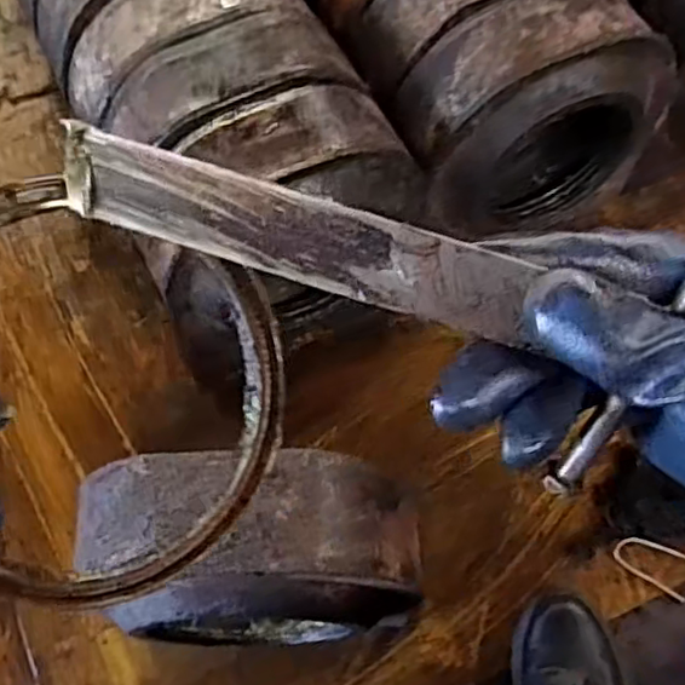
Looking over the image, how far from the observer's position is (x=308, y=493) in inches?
21.72

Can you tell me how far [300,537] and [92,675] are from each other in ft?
1.296

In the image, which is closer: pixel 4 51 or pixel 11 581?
pixel 11 581

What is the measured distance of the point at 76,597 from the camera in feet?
1.141

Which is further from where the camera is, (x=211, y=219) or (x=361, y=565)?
(x=361, y=565)

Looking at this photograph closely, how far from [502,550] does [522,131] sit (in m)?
0.430

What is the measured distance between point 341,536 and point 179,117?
1.401ft

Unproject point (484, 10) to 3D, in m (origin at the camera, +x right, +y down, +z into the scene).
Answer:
(0.139, -0.325, 0.791)

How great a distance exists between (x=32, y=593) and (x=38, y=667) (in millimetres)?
529

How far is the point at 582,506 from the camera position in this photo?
2.784 feet

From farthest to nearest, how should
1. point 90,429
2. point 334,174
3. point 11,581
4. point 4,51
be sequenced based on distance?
point 4,51 > point 90,429 > point 334,174 > point 11,581

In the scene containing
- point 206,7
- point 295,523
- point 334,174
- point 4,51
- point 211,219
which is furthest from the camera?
point 4,51

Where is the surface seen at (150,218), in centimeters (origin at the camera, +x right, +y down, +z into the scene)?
(-7.4, -4.7, 29.7)

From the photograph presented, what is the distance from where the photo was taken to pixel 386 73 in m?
0.843

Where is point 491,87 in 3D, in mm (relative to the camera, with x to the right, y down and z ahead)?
(140, -239, 753)

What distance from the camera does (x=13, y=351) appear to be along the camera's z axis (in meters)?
0.946

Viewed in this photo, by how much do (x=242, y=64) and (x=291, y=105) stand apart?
64 mm

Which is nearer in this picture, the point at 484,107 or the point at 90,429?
the point at 484,107

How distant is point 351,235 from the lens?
0.286m

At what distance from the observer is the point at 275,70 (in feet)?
2.434

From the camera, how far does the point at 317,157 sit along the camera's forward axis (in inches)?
27.68

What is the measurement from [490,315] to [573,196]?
0.701 metres

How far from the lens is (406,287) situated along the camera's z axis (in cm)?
29.4
